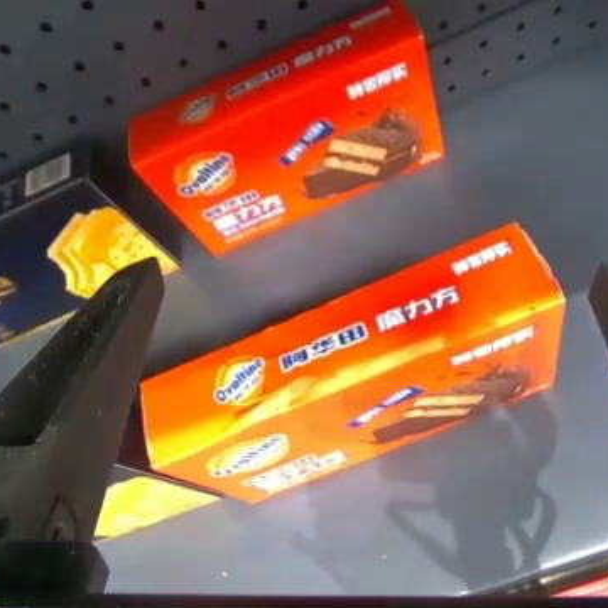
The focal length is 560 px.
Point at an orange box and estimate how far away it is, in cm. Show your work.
Location: (424, 348)
Endpoints: (150, 460), (561, 292)
Apparent span = √((561 - 150)² + (460 - 292)²) = 444 px
Real span ≈ 17.3 cm
Depth = focal length · real span / apparent span = 560 · 17.3 / 444 = 21.8 cm
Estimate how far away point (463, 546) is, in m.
0.270
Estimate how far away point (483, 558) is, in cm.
26.5
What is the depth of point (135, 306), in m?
0.105
